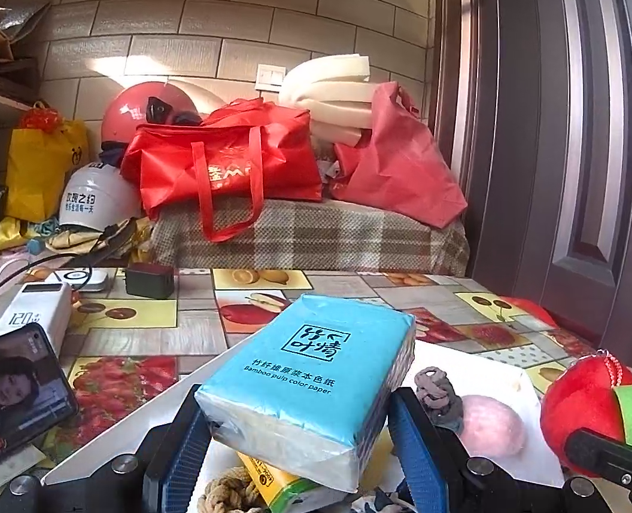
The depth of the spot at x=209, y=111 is 85 centimeters.
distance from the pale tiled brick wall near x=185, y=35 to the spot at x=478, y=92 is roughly 84 centimeters
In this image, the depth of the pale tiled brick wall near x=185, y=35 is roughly 90 centimeters.
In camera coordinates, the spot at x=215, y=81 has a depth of 96 centimeters.
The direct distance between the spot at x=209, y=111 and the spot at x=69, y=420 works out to 81 centimeters.
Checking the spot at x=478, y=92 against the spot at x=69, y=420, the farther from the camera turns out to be the spot at x=478, y=92.
